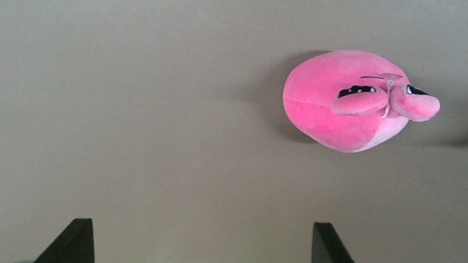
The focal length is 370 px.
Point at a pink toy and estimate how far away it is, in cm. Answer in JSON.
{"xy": [350, 100], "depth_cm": 43.2}
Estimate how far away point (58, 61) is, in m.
0.607
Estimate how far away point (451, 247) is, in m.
0.652
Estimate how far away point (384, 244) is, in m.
0.655
